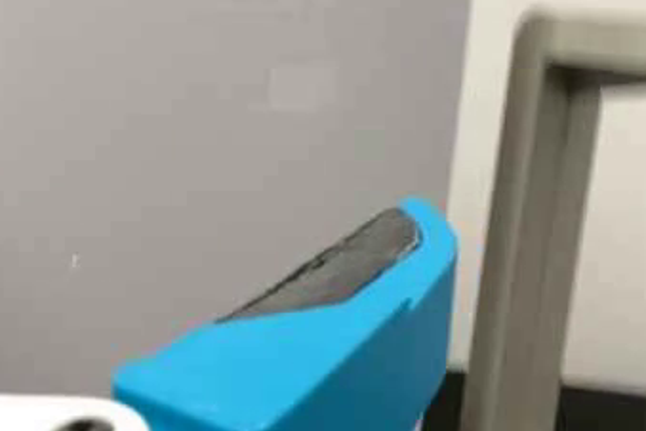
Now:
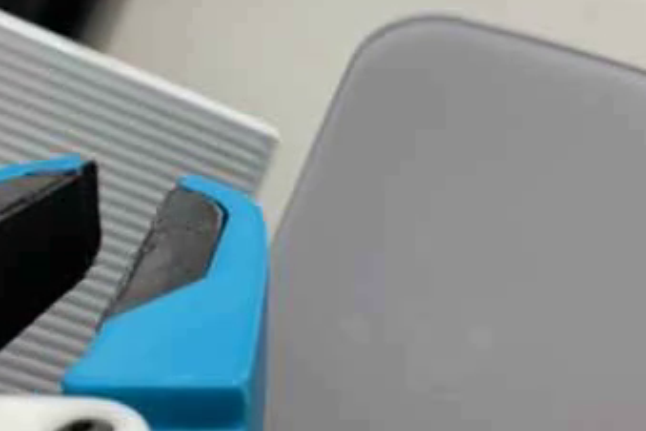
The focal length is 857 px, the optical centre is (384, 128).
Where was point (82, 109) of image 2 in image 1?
out of view
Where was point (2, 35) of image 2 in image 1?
out of view
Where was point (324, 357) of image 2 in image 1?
out of view
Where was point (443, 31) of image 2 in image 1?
out of view
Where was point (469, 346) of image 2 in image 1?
out of view
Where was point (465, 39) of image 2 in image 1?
out of view
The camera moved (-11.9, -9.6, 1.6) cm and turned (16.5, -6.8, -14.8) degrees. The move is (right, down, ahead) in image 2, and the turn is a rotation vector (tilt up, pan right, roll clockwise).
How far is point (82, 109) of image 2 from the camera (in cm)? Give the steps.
Match in image 1: out of view, so can't triangulate
Depth ≈ 45.0 cm
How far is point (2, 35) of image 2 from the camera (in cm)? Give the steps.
Match in image 1: out of view, so can't triangulate
Depth ≈ 44.3 cm
